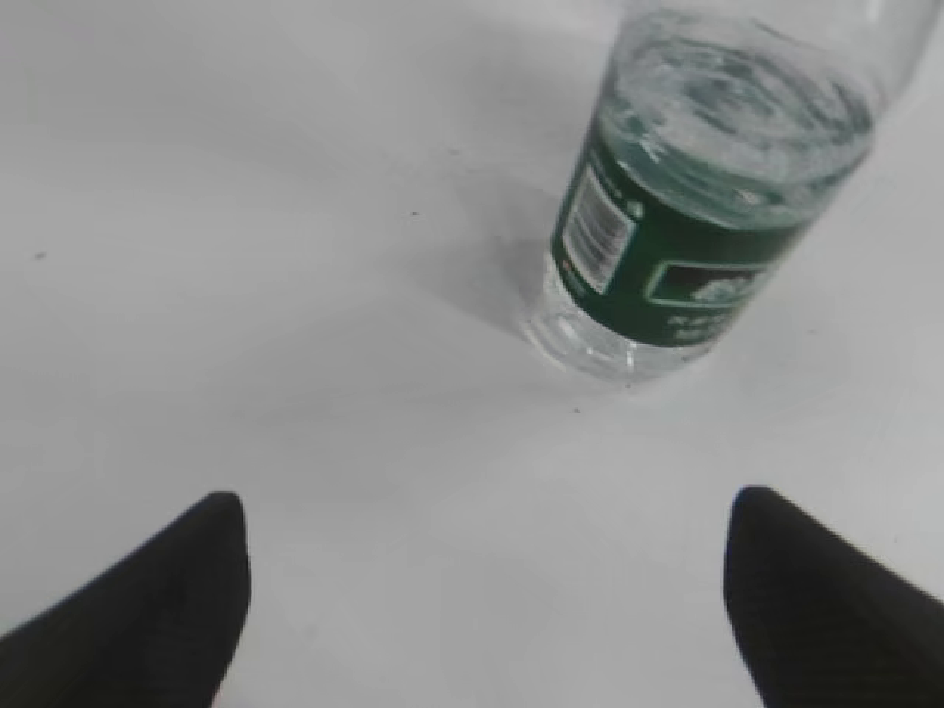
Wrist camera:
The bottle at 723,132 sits 4.1 in from the gripper's fingertips.
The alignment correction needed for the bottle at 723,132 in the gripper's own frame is 2.1 in to the right and 2.3 in up.
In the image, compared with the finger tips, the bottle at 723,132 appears higher.
